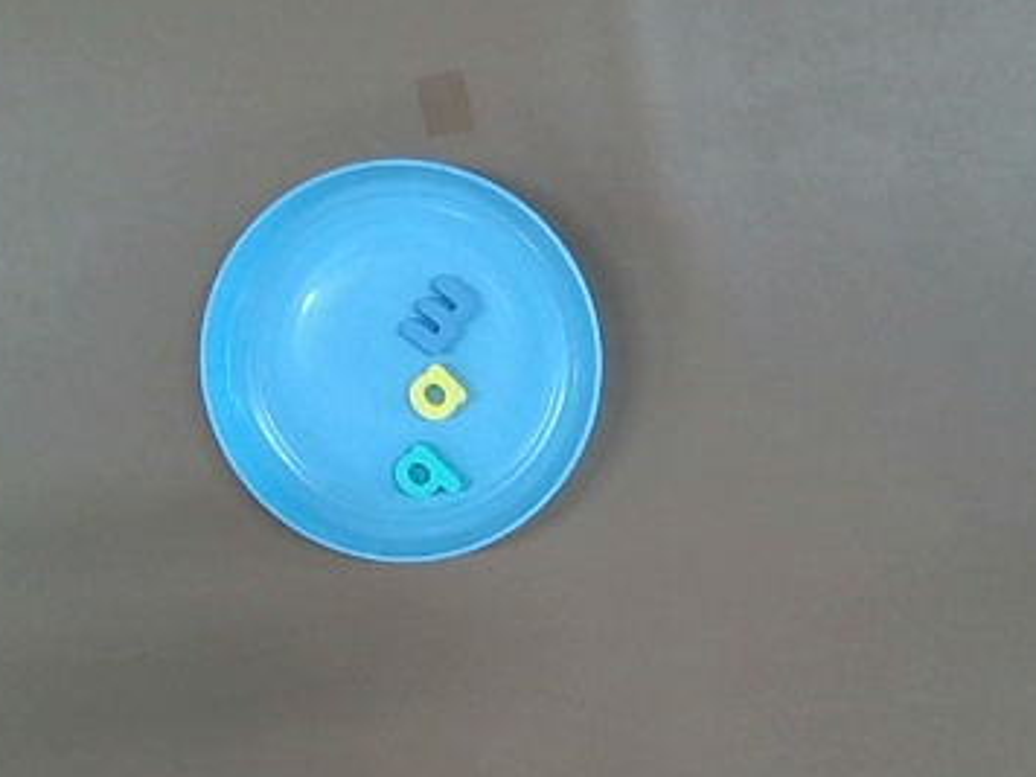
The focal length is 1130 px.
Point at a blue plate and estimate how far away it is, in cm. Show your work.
Location: (403, 359)
Opposite edges: (401, 161), (401, 560)
Apparent size = 560 - 161 = 399 px
Real size: about 19.9 cm
Depth = focal length * real size / apparent size = 1130 * 19.9 / 399 = 56.4 cm
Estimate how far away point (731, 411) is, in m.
0.57
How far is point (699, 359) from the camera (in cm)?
57.3
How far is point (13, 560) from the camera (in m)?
0.60
